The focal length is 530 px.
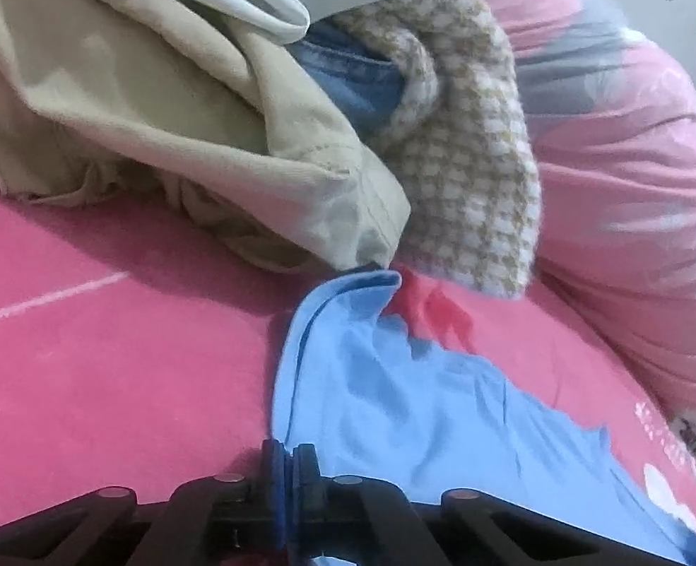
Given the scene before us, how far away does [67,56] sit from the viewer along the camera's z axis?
0.138 meters

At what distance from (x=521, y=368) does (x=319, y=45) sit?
27.3 cm

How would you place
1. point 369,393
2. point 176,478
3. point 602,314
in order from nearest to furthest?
point 176,478
point 369,393
point 602,314

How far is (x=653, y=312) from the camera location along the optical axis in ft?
1.817

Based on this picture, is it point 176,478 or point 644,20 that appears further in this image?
point 644,20

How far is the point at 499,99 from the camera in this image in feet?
0.794

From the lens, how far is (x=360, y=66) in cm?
22.5

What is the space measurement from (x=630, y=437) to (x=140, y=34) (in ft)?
1.787

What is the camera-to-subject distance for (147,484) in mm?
123

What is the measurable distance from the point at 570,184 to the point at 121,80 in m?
0.427

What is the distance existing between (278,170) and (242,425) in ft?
0.268

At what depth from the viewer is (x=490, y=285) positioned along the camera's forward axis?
25.0 cm

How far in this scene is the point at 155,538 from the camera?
75 mm

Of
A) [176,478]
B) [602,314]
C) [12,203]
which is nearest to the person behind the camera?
[176,478]

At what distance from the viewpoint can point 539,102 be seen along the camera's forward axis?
1.405 feet

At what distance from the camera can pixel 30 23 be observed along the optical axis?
0.126m

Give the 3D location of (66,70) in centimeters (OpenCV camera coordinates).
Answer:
(-8.5, -6.9, 13.9)

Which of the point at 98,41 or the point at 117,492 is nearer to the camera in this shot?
the point at 117,492

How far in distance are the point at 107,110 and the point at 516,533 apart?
0.520ft

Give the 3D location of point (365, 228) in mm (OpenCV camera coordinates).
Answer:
(7, -21, 202)

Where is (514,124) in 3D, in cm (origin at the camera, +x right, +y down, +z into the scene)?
(8.3, -7.9, 24.7)

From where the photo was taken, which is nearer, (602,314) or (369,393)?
(369,393)

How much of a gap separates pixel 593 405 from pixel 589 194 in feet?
0.649
